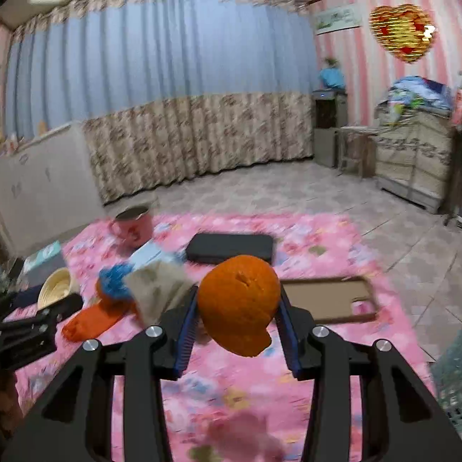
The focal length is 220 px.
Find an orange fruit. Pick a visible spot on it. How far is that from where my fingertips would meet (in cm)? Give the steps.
Where the fingertips would meet: pixel (237, 293), depth: about 12.9 cm
Orange fruit: pixel (240, 292), depth: about 9.7 cm
Ahead = object depth - fingertip depth = 9.7 - 12.9 = -3.2 cm
Right of the fingertips: about 0.1 cm
Down from the fingertips: about -0.9 cm
Straight-line distance = sqrt(ahead^2 + right^2 + down^2) = sqrt((-3.2)^2 + 0.1^2 + (-0.9)^2) = 3.3 cm
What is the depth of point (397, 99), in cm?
126.5
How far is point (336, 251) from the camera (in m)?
0.352
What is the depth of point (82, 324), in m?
0.239
